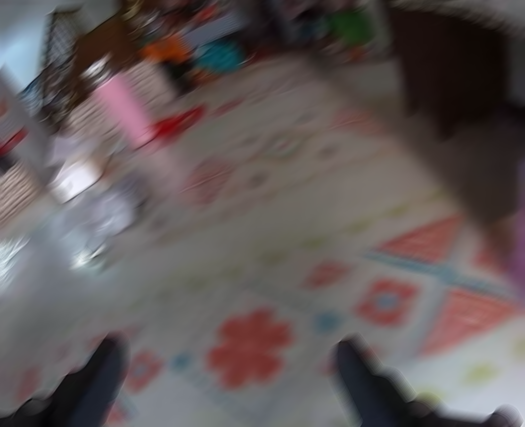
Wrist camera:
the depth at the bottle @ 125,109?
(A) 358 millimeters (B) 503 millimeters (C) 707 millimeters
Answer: (B) 503 millimeters
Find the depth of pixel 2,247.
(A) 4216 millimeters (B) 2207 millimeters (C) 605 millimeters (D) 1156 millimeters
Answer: (C) 605 millimeters
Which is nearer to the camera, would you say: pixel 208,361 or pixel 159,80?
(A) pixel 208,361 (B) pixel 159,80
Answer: (A) pixel 208,361
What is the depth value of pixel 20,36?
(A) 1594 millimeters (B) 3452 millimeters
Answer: (B) 3452 millimeters
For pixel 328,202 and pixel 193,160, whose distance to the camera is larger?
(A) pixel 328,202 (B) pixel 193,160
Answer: (B) pixel 193,160
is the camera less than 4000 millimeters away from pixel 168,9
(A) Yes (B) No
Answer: (A) Yes
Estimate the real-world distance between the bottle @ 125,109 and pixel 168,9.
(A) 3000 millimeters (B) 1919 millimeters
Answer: (A) 3000 millimeters
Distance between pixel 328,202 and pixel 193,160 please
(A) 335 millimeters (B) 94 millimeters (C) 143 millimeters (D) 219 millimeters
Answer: (D) 219 millimeters
